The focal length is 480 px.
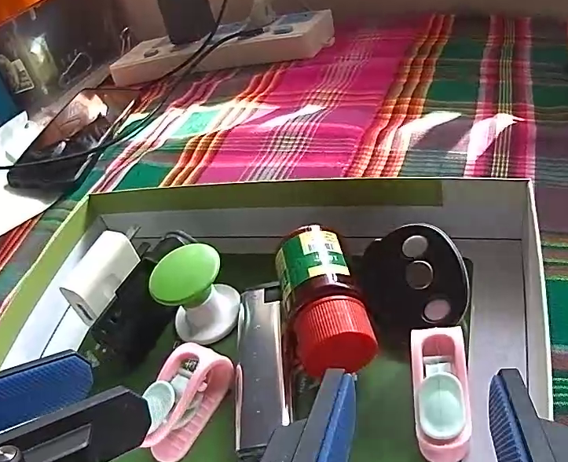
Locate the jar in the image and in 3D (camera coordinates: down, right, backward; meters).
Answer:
[326, 298], at (0.024, 0.015, -0.171)

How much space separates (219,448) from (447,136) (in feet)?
0.709

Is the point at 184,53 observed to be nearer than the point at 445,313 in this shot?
No

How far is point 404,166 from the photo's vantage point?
0.881ft

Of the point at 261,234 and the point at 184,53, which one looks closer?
the point at 261,234

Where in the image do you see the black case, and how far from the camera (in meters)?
(130, 321), 0.209 meters

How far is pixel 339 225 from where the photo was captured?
226 millimetres

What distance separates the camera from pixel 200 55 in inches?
18.51

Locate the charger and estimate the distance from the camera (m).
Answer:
[99,276], 0.221 m

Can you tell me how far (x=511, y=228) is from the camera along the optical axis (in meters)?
0.197

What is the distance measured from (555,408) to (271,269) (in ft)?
0.466

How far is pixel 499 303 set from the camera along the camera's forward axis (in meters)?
0.180

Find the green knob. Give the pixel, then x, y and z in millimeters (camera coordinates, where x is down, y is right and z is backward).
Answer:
(184, 274), at (18, -43, -202)

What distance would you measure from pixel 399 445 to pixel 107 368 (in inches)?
5.56

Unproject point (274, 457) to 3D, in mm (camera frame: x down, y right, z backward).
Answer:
(42, -4, -84)

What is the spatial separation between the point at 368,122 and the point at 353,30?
210 millimetres

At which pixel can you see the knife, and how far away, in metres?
(262,364), 0.183 metres

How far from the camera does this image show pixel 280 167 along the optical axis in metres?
0.300

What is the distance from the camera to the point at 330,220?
22.6 centimetres

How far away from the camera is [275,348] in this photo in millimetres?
187

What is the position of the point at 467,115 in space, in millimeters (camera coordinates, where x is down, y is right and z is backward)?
(-78, 117, -295)

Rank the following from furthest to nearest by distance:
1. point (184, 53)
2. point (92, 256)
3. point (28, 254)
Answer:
1. point (184, 53)
2. point (28, 254)
3. point (92, 256)
